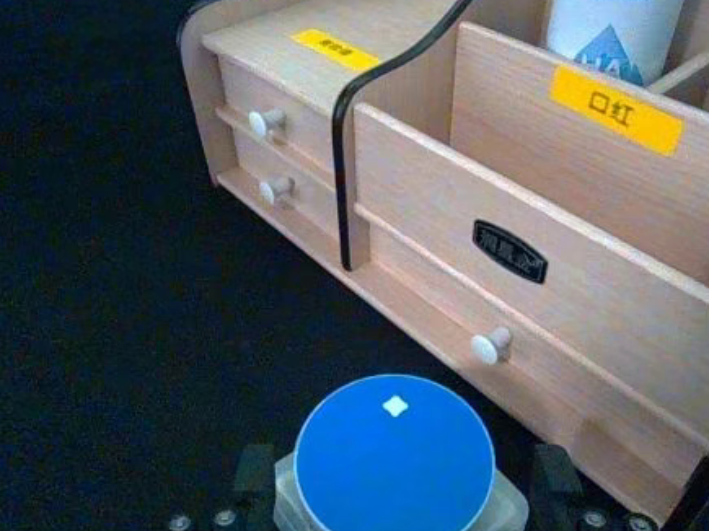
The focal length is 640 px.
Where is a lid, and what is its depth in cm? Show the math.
Location: (395, 453)
Opposite edges: (295, 465), (494, 465)
Apparent size = 494 − 295 = 199 px
Actual size ≈ 5.2 cm
Depth = focal length × actual size ÷ apparent size = 640 × 5.2 ÷ 199 = 16.7 cm
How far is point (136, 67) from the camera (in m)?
0.465
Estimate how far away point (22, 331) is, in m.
0.284
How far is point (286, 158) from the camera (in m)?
0.299
